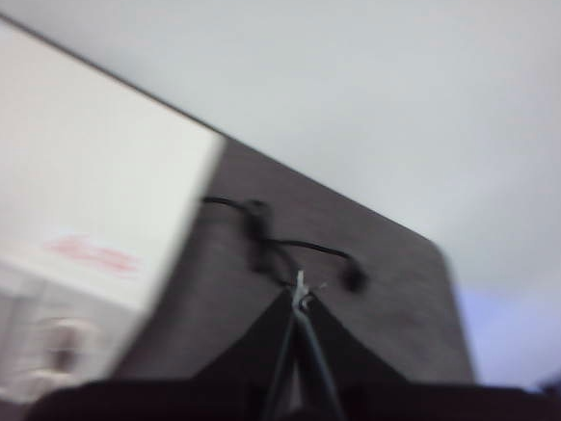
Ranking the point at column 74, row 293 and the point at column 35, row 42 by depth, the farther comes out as the point at column 35, row 42.
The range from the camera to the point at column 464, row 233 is 35.6in.
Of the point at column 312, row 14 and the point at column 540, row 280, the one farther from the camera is the point at column 540, row 280.
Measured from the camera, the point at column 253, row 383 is 2.8in away.
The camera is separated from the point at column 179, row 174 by 14.0in.
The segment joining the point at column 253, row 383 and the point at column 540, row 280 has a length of 43.0in.
